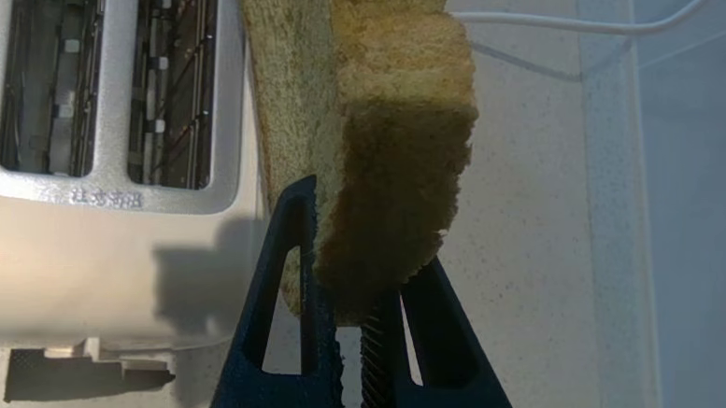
As far as I can tell, the toaster at <56, 171> is 7.0 in from the camera.
Checking the surface at <20, 288> against the surface at <613, 27>, the farther from the camera turns out to be the surface at <613, 27>.
Of the surface at <22, 238> and the surface at <506, 236>, the lower depth value goes to the surface at <22, 238>.
The surface at <582, 294> lies at roughly 20.2 in from the camera.
The distance between the camera and the surface at <552, 46> comes out to 21.9 in.
The distance between the lens and the surface at <672, 198> is 19.7 in.
The real-world distance between the surface at <582, 294> and the surface at <506, 236> is approximately 3.3 in.
The surface at <672, 198> and the toaster at <56, 171> are 18.2 in apart.
